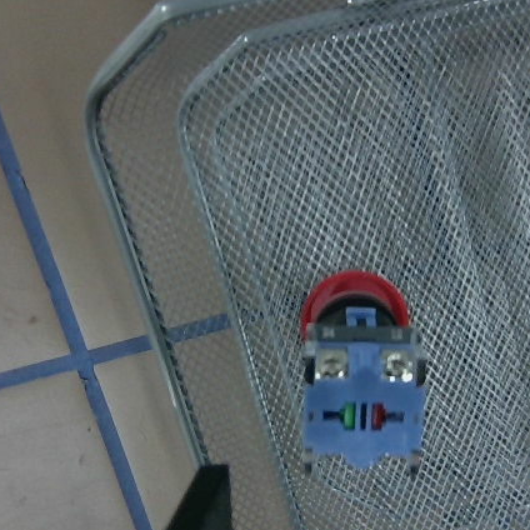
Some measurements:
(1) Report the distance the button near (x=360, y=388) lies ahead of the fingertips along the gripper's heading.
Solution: 5.7 cm from the fingertips.
